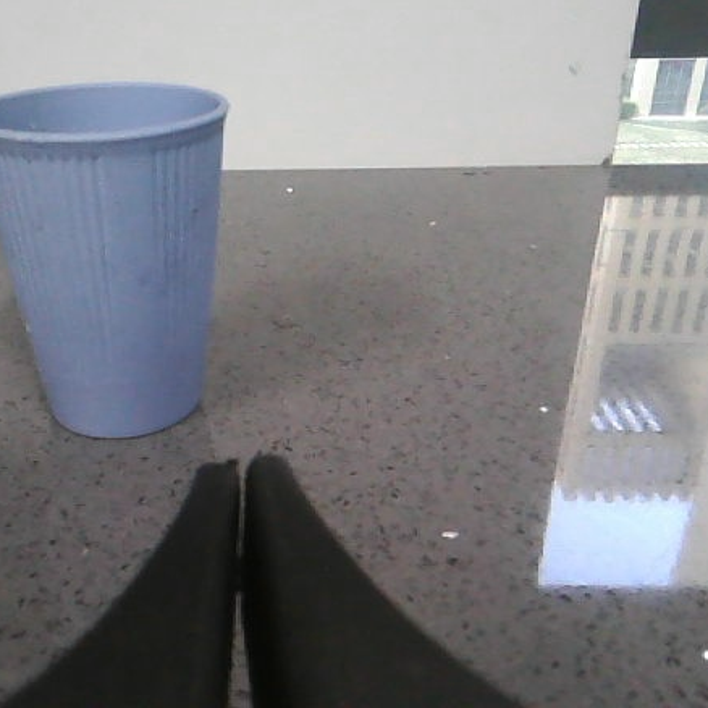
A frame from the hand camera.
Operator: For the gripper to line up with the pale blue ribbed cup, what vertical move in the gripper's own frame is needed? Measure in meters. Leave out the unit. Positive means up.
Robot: +0.002
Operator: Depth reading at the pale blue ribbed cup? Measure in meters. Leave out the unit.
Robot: 0.234
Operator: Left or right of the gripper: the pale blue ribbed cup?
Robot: left
